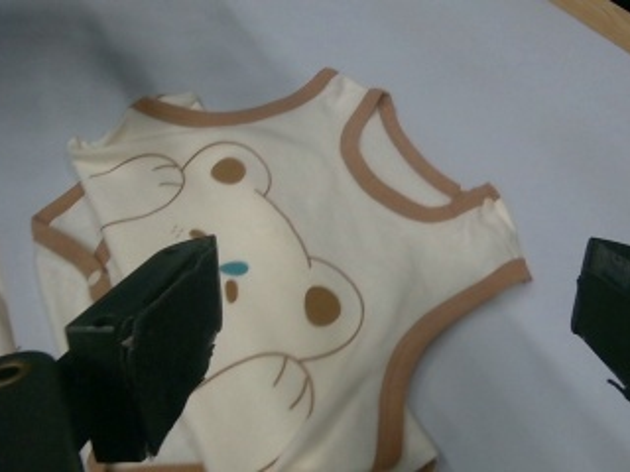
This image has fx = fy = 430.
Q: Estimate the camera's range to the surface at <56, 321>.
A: Approximately 23.6 centimeters.
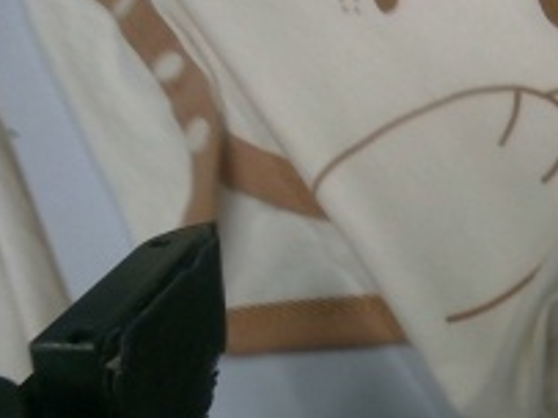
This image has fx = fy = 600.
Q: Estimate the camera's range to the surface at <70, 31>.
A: Approximately 19.3 centimeters.
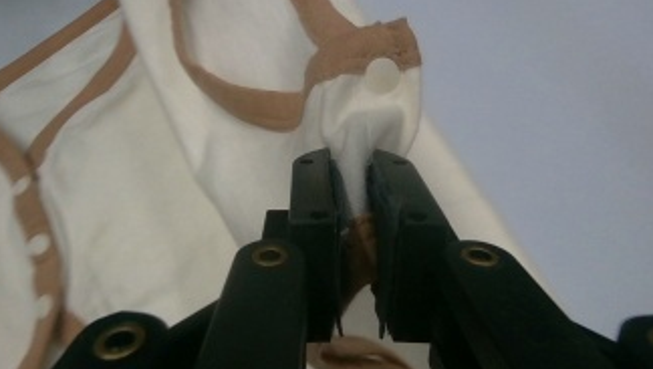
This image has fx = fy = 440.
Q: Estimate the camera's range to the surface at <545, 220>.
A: Approximately 21.8 centimeters.
